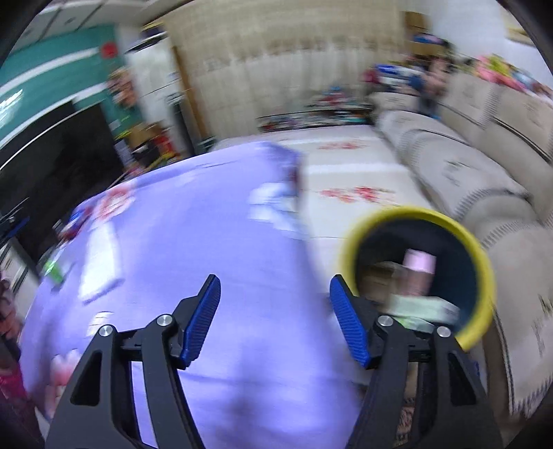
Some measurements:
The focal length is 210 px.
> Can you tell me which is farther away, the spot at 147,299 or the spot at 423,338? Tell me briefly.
Looks like the spot at 147,299.
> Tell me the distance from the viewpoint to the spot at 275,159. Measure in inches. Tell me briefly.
Around 15.0 inches.
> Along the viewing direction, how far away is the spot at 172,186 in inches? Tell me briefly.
Looks like 15.2 inches.
